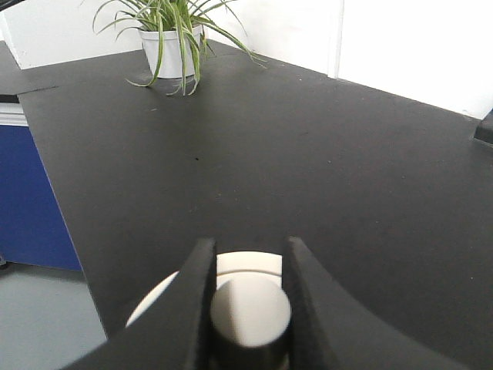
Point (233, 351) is 22.7 centimetres above the table.
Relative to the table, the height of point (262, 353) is 22.7 centimetres.
